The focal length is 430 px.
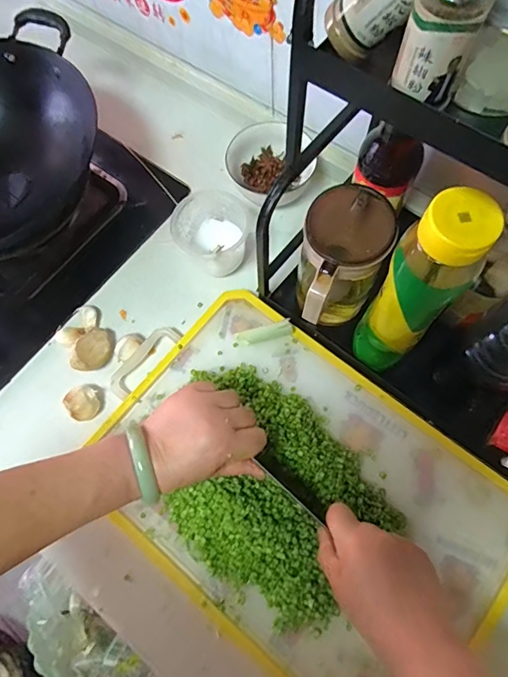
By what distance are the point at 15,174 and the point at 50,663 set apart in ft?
2.017

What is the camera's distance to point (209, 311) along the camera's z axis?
540 millimetres

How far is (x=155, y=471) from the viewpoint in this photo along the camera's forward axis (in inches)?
14.91

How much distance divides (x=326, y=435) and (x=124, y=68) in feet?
2.161

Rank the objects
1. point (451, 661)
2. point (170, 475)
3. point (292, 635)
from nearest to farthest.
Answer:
point (451, 661)
point (170, 475)
point (292, 635)

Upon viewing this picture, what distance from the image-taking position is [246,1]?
49.1cm

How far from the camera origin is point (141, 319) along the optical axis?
0.566m

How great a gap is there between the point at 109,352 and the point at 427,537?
416 millimetres

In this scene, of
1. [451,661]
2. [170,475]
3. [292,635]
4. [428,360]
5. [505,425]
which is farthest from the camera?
[428,360]

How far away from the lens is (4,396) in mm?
540

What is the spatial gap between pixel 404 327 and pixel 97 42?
2.087ft

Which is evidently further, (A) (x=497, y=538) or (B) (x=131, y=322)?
(B) (x=131, y=322)

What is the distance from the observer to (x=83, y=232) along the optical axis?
59.5 centimetres

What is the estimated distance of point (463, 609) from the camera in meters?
0.423

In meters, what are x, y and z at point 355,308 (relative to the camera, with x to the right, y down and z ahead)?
(0.115, -0.034, 0.489)

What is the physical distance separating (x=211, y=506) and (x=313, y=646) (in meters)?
0.164

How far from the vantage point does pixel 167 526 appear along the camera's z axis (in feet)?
1.517

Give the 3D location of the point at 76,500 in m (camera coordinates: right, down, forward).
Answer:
(-0.137, 0.125, 0.333)

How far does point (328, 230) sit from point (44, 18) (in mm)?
455

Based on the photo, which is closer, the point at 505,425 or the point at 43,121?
the point at 505,425

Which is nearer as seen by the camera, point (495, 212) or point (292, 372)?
point (495, 212)

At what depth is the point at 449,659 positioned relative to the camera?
296 mm

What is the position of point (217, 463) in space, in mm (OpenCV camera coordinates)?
(-32, 109, 377)
